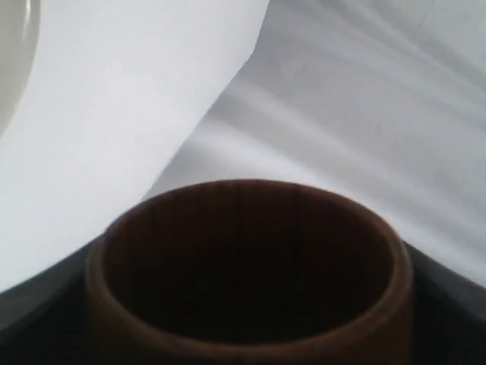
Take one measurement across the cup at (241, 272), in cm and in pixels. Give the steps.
True span ~ 7.4 cm
Endpoints: (85, 272), (411, 272)
Apparent span = 411 - 85 = 326 px
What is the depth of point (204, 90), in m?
0.574
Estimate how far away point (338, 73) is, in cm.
94.8
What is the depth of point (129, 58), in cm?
31.7
